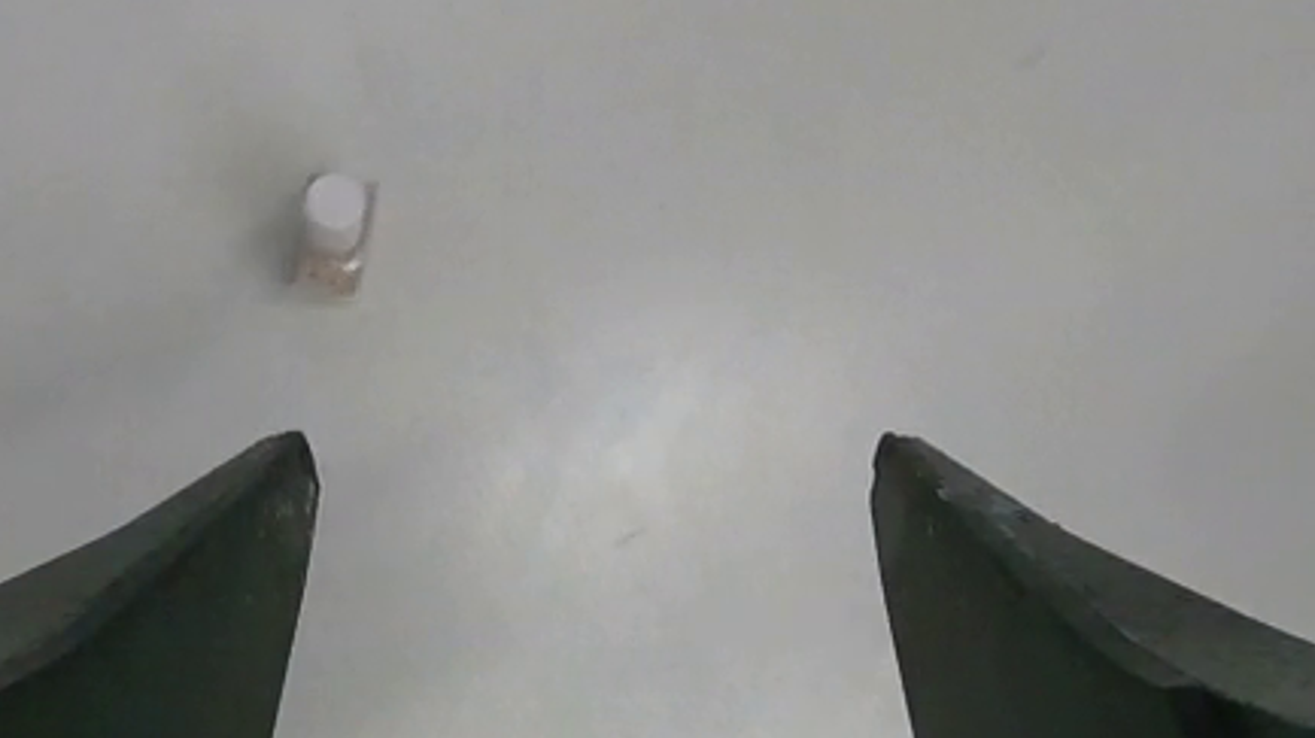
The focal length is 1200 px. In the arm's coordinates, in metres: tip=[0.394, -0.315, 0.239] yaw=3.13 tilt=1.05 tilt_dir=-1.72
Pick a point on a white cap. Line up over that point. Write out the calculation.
White cap: pixel (338, 198)
Going straight down, the gripper lands at: (439, 489)
Gap right in the image ≈ -0.034 m
Gap up in the image ≈ 0.084 m
Image right, in the arm's axes = (cos(yaw), sin(yaw)) = (cos(3.13), sin(3.13)) = (-1.000, 0.012)
Image up, in the arm's axes = (-sin(yaw), cos(yaw)) = (-0.012, -1.000)
Move = gap right × image right + gap up × image up = -0.034 × (-1.000, 0.012) + 0.084 × (-0.012, -1.000) = (0.033, -0.084) m
Target = tip + move = (0.394, -0.315) + (0.033, -0.084) = (0.427, -0.399) m
Length of the move = √(0.033² + (-0.084)²) = 0.090 m
Lined up already (within 0.02 m)? 0.090 ≥ 0.02, so no
